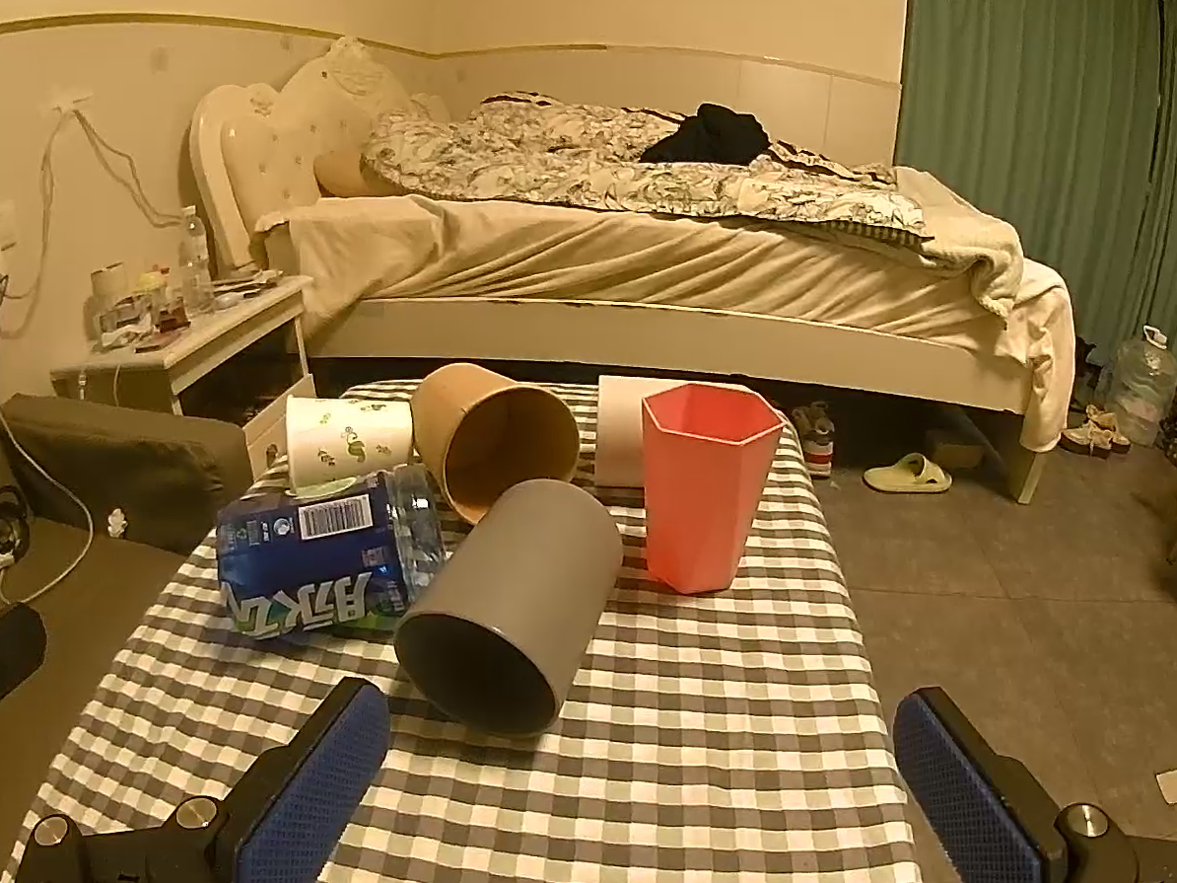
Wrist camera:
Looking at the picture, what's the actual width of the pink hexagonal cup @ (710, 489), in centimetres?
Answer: 5.9
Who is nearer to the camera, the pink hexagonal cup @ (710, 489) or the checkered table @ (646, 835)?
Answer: checkered table
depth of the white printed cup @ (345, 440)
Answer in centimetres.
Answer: 33.4
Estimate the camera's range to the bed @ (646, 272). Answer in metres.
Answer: 1.180
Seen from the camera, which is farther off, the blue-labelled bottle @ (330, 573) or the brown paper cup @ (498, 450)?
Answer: brown paper cup
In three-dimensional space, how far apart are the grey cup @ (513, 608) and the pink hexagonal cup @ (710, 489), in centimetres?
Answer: 11.2
